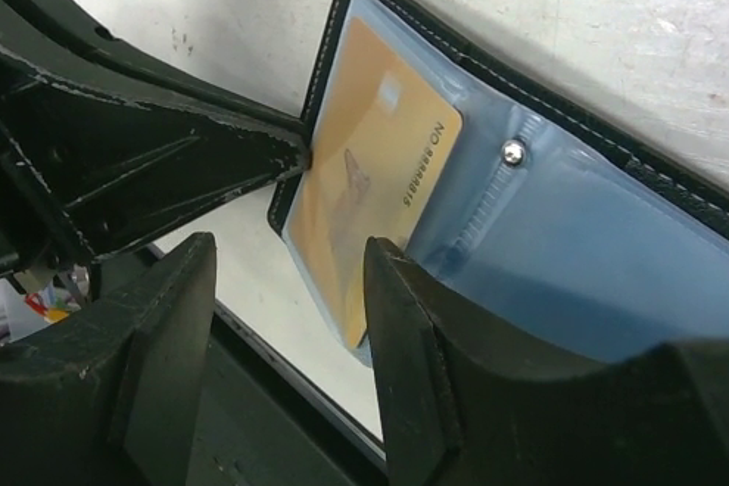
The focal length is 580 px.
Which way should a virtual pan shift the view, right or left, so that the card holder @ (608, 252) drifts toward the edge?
left

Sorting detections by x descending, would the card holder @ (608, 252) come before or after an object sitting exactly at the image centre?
before

